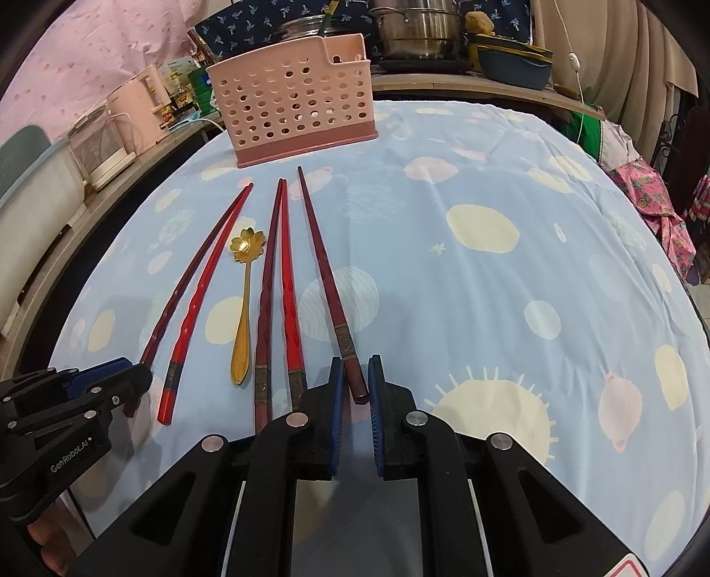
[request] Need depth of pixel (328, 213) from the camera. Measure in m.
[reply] 0.203 m
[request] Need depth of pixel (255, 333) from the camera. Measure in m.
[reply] 0.148 m
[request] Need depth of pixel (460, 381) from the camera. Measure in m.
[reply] 0.115 m
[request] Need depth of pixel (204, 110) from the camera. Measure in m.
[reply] 0.570 m
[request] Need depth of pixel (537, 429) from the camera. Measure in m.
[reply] 0.094 m
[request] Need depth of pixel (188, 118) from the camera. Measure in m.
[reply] 0.601 m
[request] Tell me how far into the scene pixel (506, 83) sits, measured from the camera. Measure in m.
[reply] 0.496 m
